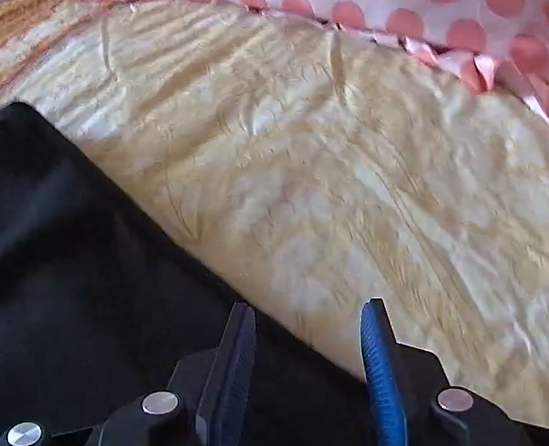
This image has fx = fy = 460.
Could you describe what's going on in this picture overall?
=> A robot gripper with two dark fingers reaches in from the bottom of the view, over a piece of black fabric. The fabric lies on a wrinkled, cream-yellow cloth surface. Along the top there is some pink material with polka dots and a ruffled edge.
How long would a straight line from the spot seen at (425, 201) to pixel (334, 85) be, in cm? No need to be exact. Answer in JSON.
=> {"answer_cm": 11}
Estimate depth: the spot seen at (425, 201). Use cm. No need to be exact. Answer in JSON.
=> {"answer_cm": 22}
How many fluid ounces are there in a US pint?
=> There are 16 US fluid ounces in a US pint.
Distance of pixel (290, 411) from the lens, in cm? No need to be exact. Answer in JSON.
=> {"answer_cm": 15}
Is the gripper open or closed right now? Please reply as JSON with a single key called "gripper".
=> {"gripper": "open"}
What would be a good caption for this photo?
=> A two-fingered gripper hovers over black fabric on a wrinkled, pale yellow cloth.
